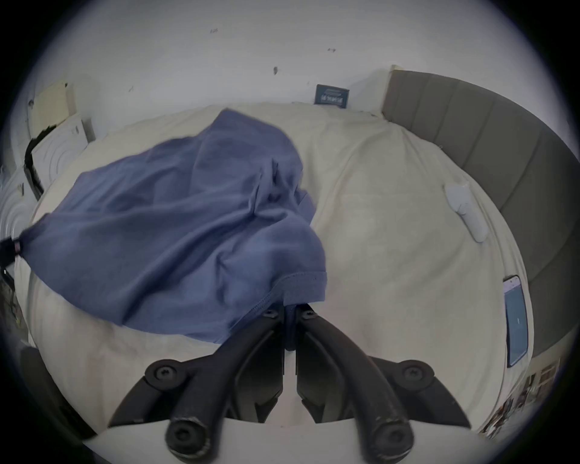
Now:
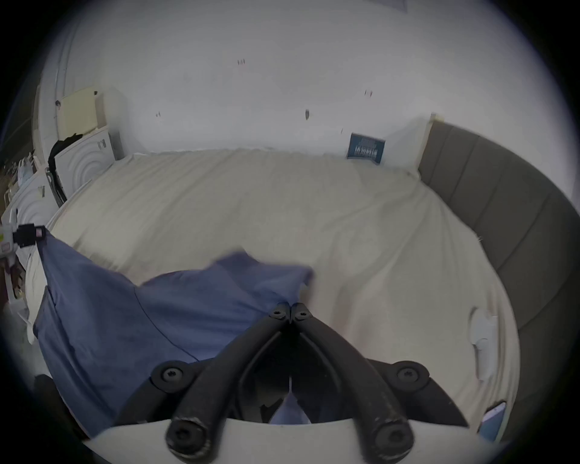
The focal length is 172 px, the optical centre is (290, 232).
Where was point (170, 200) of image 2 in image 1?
[155, 137]
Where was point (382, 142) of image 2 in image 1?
[347, 91]
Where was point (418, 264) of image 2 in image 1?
[382, 149]
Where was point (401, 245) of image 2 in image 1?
[364, 138]
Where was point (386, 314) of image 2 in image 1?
[359, 167]
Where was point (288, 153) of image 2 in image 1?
[259, 102]
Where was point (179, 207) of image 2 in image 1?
[165, 137]
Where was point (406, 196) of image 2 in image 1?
[368, 121]
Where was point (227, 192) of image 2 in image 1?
[207, 122]
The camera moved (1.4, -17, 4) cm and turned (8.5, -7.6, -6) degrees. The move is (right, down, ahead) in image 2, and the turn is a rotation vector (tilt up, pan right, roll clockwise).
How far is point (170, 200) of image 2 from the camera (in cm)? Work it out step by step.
In image 1: (155, 137)
Lens distortion: too large to triangulate
Depth ≈ 39.2 cm
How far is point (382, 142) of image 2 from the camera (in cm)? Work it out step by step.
In image 1: (347, 91)
Lens distortion: too large to triangulate
Depth ≈ 70.2 cm
